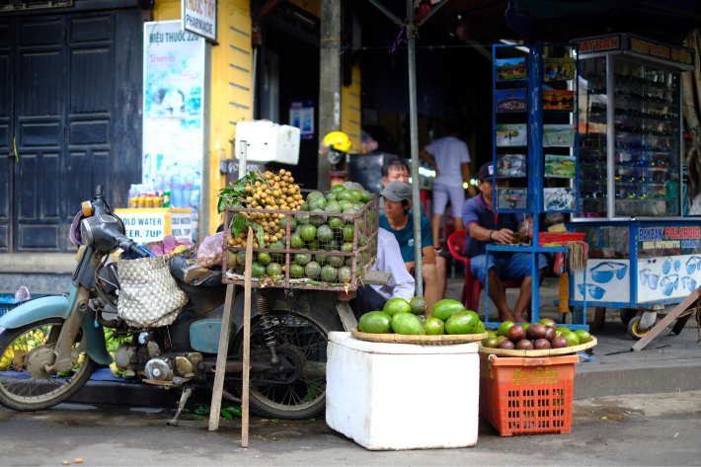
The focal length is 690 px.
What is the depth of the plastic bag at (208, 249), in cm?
444.1
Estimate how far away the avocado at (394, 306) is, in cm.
409.0
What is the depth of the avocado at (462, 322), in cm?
390.0
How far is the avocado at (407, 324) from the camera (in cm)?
386.9
